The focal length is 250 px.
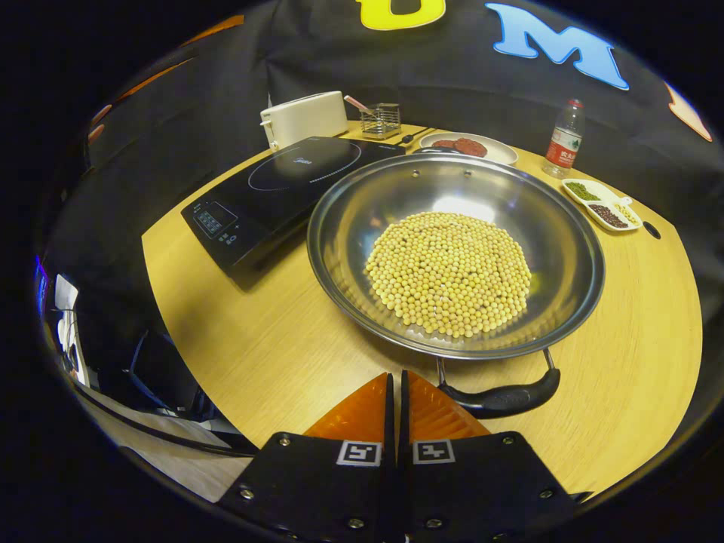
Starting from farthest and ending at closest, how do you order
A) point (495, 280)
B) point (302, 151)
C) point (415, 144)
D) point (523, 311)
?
point (415, 144) → point (302, 151) → point (495, 280) → point (523, 311)

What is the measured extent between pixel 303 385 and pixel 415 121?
31.42 inches

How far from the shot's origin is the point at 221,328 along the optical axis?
0.235 m

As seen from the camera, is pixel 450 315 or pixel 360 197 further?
pixel 360 197

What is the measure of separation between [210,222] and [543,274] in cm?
41.5

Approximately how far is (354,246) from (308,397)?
0.170 meters

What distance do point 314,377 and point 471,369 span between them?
0.135 meters

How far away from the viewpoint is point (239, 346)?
218 millimetres

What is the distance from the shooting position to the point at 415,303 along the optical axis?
0.213 meters

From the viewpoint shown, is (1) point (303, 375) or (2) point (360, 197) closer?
(1) point (303, 375)

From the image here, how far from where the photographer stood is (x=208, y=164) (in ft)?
3.118

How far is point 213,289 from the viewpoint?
273mm

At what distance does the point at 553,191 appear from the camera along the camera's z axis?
20.0cm

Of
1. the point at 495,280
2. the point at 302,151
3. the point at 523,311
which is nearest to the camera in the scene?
the point at 523,311

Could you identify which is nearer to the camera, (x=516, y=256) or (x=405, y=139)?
(x=516, y=256)

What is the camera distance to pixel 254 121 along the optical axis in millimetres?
773

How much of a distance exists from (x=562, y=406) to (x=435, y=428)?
0.161 meters

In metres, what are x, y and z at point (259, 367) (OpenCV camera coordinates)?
(-0.102, 0.102, 0.201)

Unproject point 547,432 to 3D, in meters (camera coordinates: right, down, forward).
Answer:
(0.149, 0.156, 0.111)

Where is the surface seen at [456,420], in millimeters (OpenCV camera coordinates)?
(39, 74, 81)

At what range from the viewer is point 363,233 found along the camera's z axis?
0.859ft

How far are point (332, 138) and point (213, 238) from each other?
0.344m

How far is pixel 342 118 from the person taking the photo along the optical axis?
54.9cm
